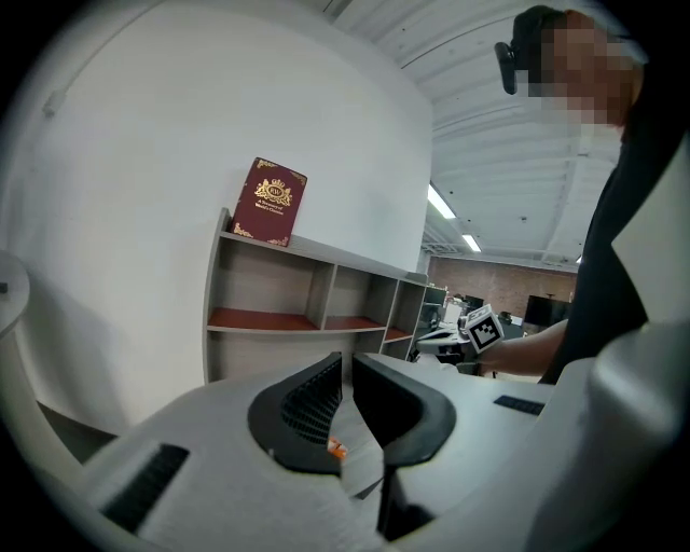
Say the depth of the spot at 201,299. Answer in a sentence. The spot at 201,299 has a depth from the camera of 15.0 in.
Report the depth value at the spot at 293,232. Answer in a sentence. Judging by eye, the spot at 293,232 is 20.4 in from the camera.
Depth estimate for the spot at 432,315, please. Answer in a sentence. The camera sees the spot at 432,315 at a depth of 46.1 in.
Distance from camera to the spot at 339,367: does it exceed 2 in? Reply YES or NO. YES
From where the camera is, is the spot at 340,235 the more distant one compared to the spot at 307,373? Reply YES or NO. YES
